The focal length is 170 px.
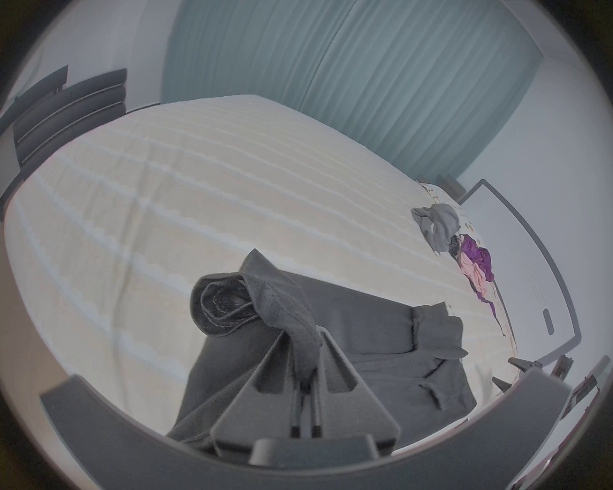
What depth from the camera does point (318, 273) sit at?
0.229 metres

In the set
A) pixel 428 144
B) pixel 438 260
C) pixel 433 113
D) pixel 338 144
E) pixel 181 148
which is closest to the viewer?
pixel 181 148

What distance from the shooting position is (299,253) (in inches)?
9.29

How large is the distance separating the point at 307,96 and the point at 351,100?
0.358m

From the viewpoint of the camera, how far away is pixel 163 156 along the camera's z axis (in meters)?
0.232

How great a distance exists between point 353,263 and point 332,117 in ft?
4.824

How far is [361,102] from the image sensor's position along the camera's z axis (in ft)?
3.476

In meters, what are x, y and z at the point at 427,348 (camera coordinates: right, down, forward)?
(0.202, 0.171, 0.207)

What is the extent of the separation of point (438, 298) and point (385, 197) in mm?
366

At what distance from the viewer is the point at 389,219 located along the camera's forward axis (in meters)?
0.433

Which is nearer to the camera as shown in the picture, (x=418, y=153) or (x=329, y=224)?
(x=329, y=224)

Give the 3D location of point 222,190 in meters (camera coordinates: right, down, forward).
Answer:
(-0.135, -0.089, 0.245)

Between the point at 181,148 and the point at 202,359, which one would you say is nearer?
the point at 202,359

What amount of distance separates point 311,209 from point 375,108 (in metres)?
1.433

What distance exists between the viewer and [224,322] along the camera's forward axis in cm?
11.9

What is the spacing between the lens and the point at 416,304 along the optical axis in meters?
0.277

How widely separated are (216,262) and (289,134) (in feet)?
1.820

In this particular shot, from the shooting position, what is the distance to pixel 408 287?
0.977 ft

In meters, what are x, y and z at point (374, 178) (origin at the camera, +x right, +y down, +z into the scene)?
(0.282, -0.275, 0.622)

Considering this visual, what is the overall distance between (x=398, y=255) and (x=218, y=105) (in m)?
0.859

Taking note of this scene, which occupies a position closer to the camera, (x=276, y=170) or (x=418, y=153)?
(x=276, y=170)

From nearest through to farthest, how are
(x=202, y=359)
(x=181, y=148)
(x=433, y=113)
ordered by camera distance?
(x=202, y=359)
(x=181, y=148)
(x=433, y=113)

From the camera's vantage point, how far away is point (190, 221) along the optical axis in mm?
190
